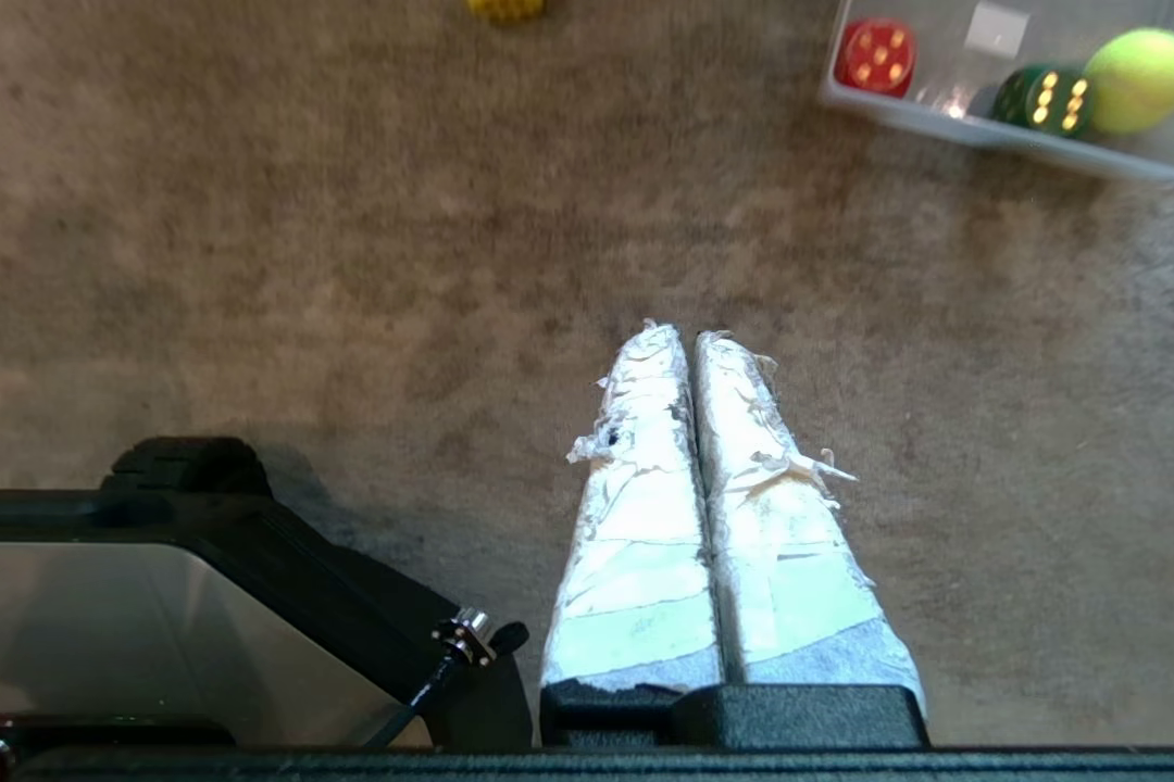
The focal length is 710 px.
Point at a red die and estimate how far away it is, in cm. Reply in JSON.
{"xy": [877, 55], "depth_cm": 47.0}
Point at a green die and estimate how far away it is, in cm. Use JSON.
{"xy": [1046, 90], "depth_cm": 47.5}
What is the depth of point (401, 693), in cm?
36.2
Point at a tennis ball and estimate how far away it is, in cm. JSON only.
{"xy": [1138, 68], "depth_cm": 46.9}
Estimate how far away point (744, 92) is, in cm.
52.6
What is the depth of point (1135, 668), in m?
0.599
